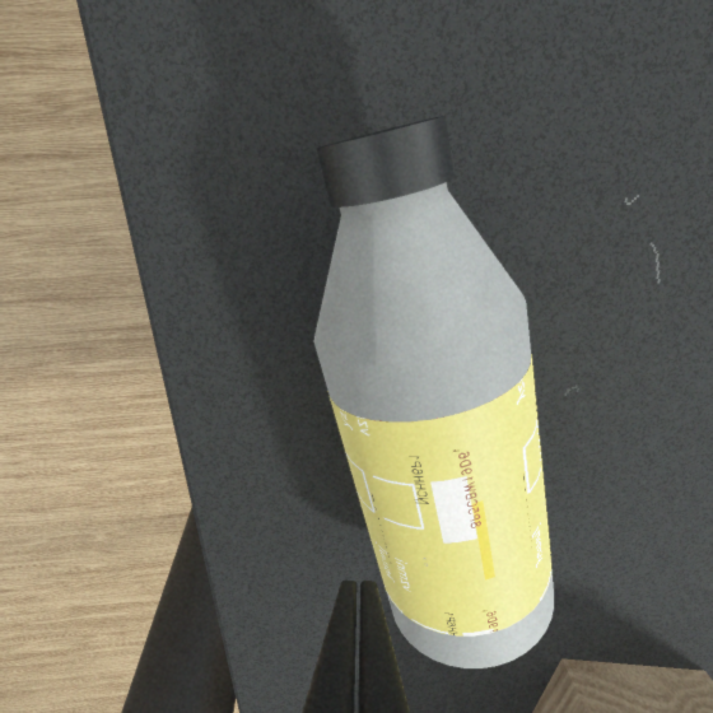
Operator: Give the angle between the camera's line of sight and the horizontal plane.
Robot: 66 deg
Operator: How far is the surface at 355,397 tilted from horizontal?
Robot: 46 deg
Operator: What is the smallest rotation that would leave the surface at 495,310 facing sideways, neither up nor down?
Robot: 45 deg
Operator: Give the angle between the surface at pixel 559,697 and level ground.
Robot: 90 deg
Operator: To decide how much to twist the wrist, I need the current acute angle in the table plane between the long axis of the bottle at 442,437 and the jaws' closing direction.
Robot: 76 deg
